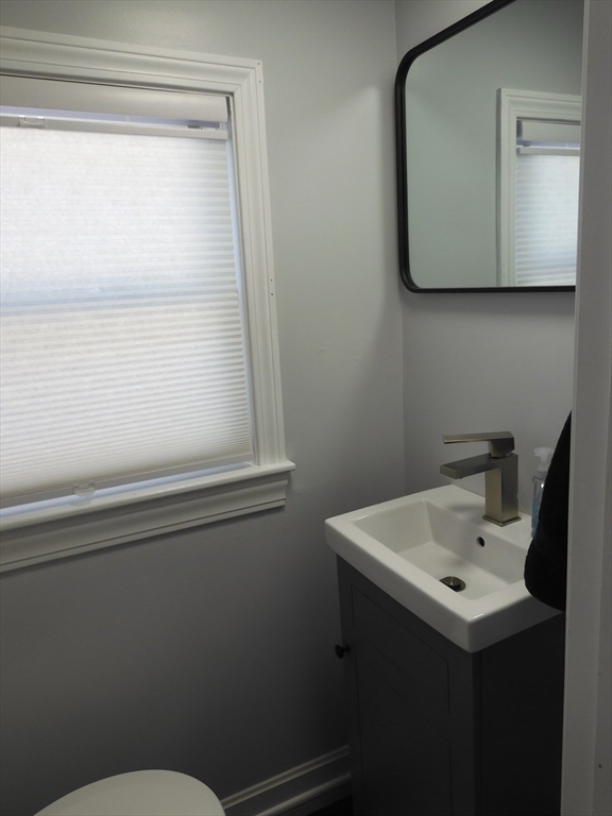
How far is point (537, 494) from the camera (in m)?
0.929
